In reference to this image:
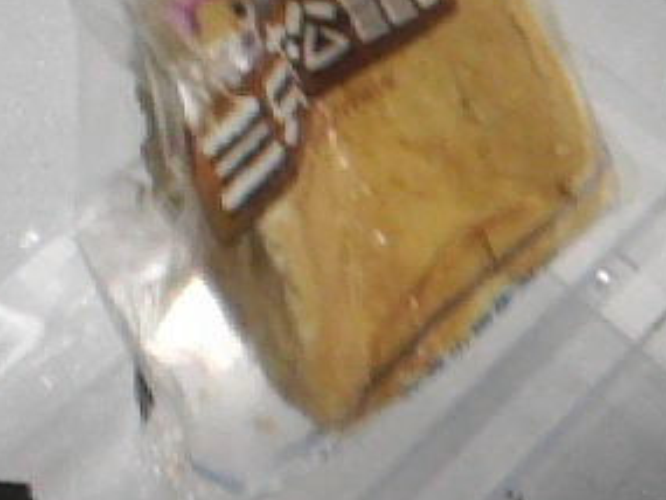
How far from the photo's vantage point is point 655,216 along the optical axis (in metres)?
0.36

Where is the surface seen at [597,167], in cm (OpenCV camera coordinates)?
(4.8, -1.5, 20.9)

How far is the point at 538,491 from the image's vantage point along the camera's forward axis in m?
0.32

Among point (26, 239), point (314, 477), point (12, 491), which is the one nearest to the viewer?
point (12, 491)

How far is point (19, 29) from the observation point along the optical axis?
0.40m

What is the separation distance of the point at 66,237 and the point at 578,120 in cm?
20.1

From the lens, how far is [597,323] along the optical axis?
0.34 metres

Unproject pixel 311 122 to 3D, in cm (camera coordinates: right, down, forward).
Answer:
(-0.3, -2.0, 18.6)

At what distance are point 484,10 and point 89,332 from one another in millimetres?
193

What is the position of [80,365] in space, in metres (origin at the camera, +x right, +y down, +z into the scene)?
(-0.075, 0.034, 0.339)

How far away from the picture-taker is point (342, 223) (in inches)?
7.43

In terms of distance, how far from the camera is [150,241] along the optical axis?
0.20 meters

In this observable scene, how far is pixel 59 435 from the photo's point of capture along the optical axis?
0.33 m

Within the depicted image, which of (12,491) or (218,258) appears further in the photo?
(218,258)

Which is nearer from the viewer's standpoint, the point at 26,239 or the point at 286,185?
the point at 286,185

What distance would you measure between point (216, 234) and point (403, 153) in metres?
0.03

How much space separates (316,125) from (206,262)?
0.03 m

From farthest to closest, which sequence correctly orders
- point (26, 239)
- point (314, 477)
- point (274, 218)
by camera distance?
1. point (26, 239)
2. point (314, 477)
3. point (274, 218)

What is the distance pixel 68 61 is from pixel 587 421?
0.21 m

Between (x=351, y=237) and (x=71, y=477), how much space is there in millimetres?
169

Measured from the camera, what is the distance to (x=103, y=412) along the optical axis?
0.33 metres

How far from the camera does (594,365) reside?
33.9 cm

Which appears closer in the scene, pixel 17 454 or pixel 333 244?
pixel 333 244
